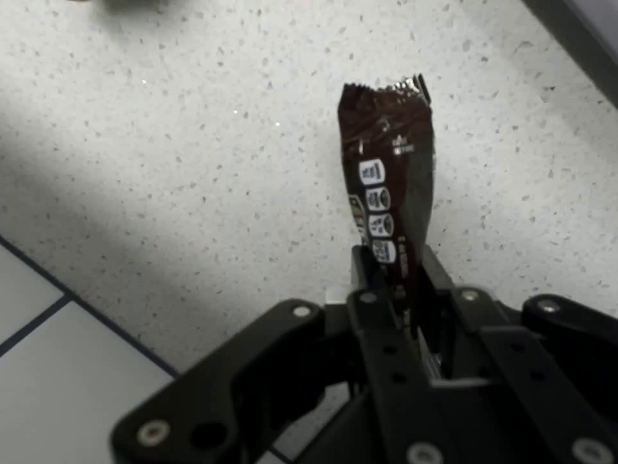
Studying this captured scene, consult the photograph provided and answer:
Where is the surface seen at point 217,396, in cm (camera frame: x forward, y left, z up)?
(9.0, 1.8, -3.1)

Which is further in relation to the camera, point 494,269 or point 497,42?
point 494,269

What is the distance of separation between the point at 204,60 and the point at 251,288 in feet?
0.375

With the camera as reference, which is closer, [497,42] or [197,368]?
[197,368]

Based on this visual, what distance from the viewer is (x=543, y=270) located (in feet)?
0.717

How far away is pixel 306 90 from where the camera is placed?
0.678ft

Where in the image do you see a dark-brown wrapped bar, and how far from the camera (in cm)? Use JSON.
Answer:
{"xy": [389, 183], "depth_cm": 13.7}

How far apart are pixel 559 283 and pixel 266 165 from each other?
5.80 inches

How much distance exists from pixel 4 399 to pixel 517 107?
0.826 ft

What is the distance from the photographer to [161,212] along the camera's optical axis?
24.1 centimetres

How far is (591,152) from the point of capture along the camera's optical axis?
19.7 cm

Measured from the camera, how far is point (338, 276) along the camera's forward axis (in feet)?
0.778

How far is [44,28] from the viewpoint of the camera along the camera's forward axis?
0.708 feet

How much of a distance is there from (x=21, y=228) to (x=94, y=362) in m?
0.085

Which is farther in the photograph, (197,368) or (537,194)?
(537,194)

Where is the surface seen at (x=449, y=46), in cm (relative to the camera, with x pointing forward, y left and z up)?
(19.1, -5.7, 7.5)

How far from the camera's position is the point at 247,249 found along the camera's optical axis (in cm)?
24.0

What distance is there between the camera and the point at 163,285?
25.7 centimetres
